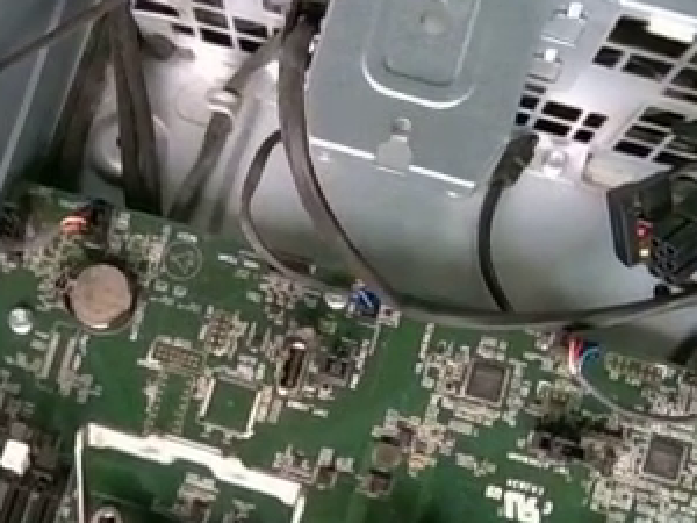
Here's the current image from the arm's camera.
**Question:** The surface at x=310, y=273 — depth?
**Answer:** Depth: 29.1 cm.

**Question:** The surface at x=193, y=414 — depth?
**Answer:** Depth: 28.2 cm.

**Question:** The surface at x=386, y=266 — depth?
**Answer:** Depth: 30.1 cm.

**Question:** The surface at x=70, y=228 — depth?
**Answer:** Depth: 29.0 cm.

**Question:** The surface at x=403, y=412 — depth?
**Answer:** Depth: 28.3 cm.

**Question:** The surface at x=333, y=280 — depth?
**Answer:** Depth: 29.2 cm.

